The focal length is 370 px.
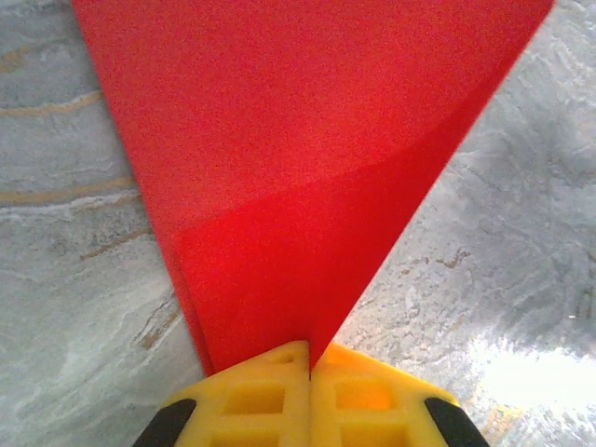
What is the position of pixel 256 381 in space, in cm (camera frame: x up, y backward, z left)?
(-3.0, -7.1, 0.9)

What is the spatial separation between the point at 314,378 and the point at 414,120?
81 mm

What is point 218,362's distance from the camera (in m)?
0.084

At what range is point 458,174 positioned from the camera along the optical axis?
12.5cm

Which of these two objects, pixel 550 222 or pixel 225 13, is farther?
pixel 550 222

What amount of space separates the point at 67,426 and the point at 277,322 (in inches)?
1.83

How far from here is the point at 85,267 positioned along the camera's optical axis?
73 mm

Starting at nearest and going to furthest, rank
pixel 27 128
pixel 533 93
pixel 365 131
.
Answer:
1. pixel 27 128
2. pixel 365 131
3. pixel 533 93

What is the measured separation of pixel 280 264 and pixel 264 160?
2.5 cm

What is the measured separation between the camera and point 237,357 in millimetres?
84

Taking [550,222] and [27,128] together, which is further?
[550,222]

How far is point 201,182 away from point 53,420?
5.5 cm

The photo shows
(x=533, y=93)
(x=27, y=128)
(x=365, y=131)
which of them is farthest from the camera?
(x=533, y=93)

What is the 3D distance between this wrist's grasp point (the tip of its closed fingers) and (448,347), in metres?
0.056

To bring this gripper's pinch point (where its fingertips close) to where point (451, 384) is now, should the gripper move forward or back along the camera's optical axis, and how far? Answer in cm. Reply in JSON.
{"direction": "forward", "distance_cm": 3.0}

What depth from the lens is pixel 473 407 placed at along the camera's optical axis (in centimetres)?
12.8

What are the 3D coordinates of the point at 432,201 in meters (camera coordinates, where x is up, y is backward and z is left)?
(0.007, -0.119, -0.042)

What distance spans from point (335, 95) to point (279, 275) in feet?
0.161

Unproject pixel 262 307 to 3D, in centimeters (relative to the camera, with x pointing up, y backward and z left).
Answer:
(-2.0, -8.6, 0.9)

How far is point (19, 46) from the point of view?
0.068m

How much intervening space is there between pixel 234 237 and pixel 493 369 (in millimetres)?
111

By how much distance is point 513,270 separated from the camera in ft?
0.456

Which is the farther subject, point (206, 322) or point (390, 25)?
point (390, 25)

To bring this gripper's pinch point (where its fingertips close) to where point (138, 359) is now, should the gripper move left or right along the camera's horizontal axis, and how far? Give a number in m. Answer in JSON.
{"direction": "left", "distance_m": 0.036}

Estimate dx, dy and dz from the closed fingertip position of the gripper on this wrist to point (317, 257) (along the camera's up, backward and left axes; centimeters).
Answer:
(2.7, 0.0, -0.2)

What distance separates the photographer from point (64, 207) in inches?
2.81

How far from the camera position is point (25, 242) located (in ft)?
0.225
